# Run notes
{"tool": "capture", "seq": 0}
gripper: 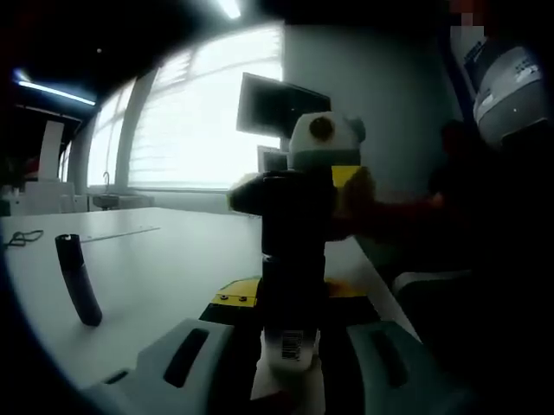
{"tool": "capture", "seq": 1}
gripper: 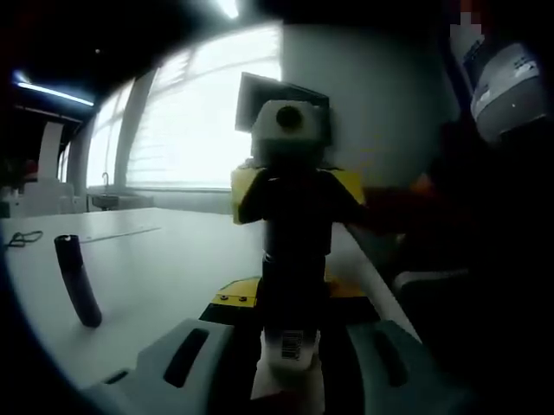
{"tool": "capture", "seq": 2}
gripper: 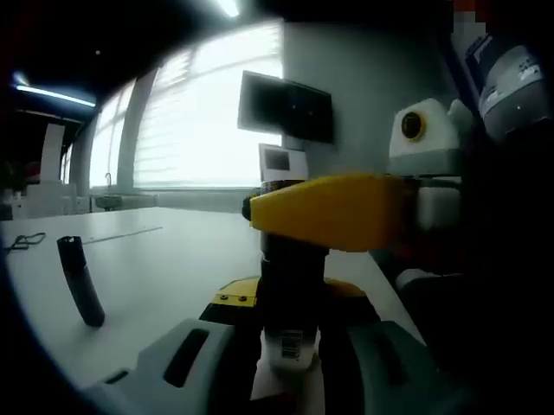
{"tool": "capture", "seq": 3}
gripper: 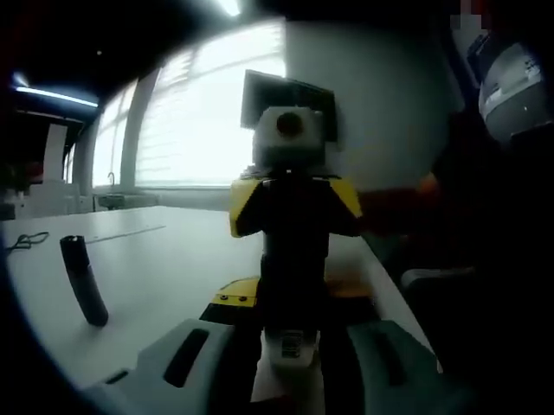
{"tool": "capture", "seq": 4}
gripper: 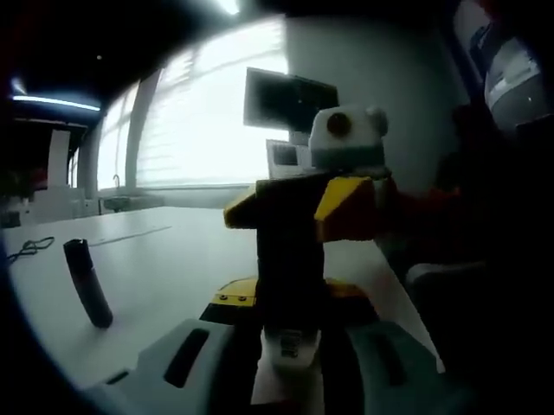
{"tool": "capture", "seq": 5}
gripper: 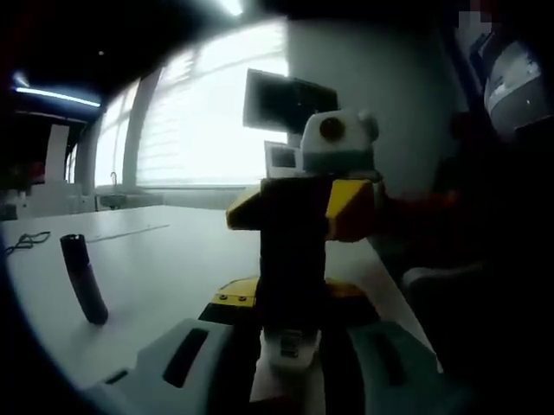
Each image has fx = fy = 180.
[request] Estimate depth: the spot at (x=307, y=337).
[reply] 8.3cm
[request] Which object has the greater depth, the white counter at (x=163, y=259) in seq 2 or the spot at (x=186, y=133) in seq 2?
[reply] The spot at (x=186, y=133) in seq 2
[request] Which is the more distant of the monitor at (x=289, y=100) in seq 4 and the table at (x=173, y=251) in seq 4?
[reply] The monitor
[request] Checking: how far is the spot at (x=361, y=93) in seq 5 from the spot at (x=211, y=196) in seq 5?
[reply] 145.5cm
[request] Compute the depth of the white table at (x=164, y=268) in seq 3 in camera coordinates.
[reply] 23.3cm
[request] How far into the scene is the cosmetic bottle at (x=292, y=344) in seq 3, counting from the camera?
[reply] 8.4cm
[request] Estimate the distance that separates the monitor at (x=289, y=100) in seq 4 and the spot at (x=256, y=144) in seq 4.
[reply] 48.3cm
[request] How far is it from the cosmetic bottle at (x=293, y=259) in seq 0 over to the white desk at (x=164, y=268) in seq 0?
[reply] 25.7cm
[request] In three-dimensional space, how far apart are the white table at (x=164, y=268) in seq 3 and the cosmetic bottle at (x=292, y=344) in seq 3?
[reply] 24.4cm
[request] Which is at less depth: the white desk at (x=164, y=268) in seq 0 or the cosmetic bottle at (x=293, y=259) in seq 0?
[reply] The cosmetic bottle
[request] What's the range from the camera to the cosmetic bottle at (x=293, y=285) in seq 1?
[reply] 8.9cm
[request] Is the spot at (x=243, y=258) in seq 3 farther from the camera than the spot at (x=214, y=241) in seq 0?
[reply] No
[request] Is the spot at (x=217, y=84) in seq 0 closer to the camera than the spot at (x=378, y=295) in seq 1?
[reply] No
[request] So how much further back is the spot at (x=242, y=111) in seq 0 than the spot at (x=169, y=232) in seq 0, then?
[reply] 41.8cm
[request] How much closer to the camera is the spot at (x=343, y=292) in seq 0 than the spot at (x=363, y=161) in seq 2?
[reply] 107.0cm
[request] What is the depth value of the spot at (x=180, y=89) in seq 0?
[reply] 151.1cm
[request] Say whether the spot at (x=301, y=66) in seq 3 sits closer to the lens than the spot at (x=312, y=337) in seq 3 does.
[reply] No
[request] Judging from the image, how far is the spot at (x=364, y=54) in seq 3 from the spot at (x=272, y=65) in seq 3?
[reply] 81.6cm
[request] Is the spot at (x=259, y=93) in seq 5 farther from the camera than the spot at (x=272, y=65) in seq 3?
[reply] No
